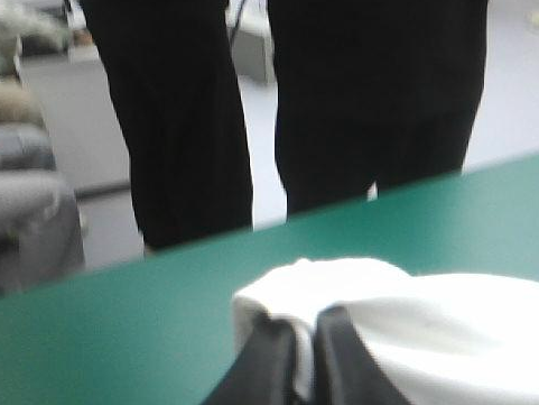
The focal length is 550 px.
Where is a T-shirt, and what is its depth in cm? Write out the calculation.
Pixel: (379, 36)
Endpoints: (275, 38), (485, 38)
Span in pixels = 485 - 275 = 210 px
Real span ~ 33.8 cm
Depth = focal length * real span / span in pixels = 550 * 33.8 / 210 = 88.5 cm
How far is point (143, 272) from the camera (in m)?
0.750
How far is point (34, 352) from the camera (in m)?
0.656
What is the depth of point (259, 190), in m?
2.175
